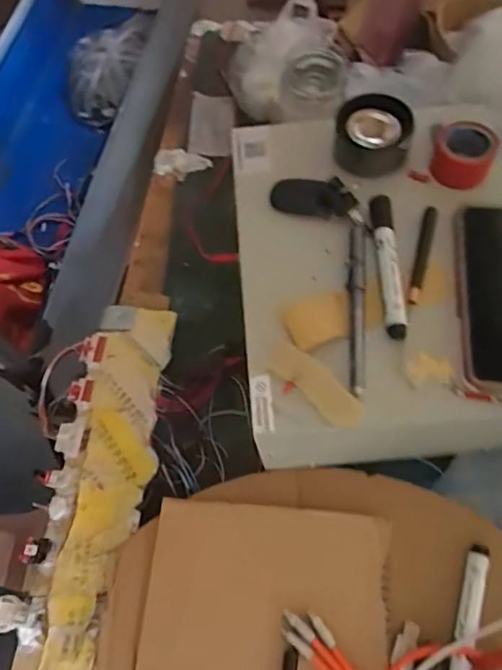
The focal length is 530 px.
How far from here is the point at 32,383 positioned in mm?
1072

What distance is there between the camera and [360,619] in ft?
1.409

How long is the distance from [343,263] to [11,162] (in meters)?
1.825

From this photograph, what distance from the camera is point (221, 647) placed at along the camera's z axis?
1.372 ft

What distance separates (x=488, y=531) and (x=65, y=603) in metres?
0.357

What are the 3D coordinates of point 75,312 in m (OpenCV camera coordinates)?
(-0.438, -0.057, 1.318)

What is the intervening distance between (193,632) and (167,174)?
519mm

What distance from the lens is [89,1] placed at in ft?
6.494

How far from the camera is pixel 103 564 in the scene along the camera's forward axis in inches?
17.81

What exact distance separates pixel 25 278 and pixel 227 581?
3.481ft

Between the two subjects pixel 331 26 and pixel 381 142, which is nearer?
pixel 381 142

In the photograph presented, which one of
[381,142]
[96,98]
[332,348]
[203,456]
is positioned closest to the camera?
[332,348]

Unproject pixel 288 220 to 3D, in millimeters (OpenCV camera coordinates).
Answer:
(34, -104, 480)

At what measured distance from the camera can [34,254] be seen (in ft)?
4.626

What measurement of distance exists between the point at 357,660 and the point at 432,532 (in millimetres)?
118

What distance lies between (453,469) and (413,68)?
0.467m

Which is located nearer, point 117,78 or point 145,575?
point 145,575

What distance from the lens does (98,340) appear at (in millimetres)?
559

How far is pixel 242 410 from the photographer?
0.534m

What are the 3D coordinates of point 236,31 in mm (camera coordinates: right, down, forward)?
(-22, -458, 799)

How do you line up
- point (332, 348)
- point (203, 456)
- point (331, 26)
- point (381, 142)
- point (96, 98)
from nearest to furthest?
point (332, 348) < point (381, 142) < point (203, 456) < point (331, 26) < point (96, 98)

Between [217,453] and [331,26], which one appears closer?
[217,453]

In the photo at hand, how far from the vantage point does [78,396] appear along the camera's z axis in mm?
532
